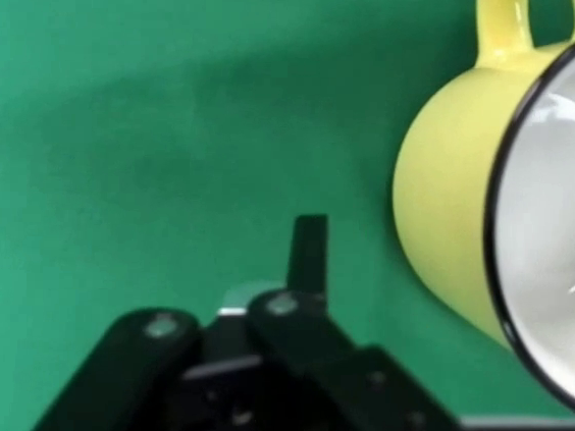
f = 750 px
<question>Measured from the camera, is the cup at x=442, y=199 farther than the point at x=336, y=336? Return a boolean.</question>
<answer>True</answer>
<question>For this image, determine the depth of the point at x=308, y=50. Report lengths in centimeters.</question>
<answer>22.2cm</answer>
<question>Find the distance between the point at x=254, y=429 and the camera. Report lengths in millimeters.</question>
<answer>121mm</answer>
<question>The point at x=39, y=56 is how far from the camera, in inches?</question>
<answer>8.3in</answer>
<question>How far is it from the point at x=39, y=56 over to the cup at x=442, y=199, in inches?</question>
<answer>4.6in</answer>
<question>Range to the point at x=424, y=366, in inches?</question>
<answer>9.5in</answer>
